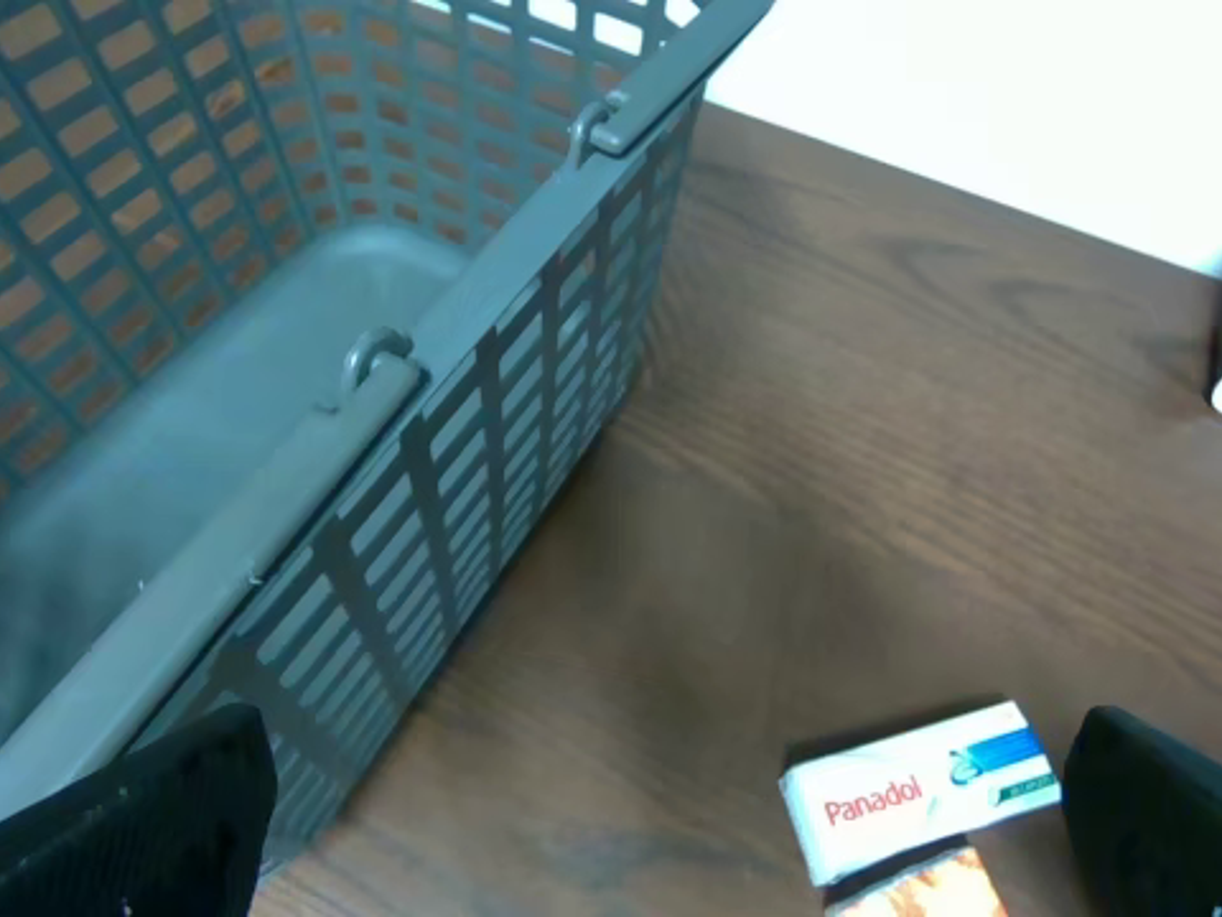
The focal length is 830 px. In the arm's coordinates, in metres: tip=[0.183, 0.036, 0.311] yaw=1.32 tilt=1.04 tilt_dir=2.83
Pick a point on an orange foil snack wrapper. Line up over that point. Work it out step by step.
Orange foil snack wrapper: at (943, 877)
Where the gripper would land: below the picture
Error right in the picture ≈ 0.158 m
Error up in the picture ≈ 0.023 m
Picture right, in the arm's axes = (cos(yaw), sin(yaw)) = (cos(1.32), sin(1.32)) = (0.248, 0.969)
Picture up, in the arm's axes = (-sin(yaw), cos(yaw)) = (-0.969, 0.248)
Move = error right × picture right + error up × picture up = 0.158 × (0.248, 0.969) + 0.023 × (-0.969, 0.248) = (0.017, 0.159) m
Target = tip + move = (0.183, 0.036) + (0.017, 0.159) = (0.200, 0.195) m
Distance to move = √(0.017² + 0.159²) = 0.160 m
Lined up before moving (within 0.02 m)? 0.160 ≥ 0.02, so no
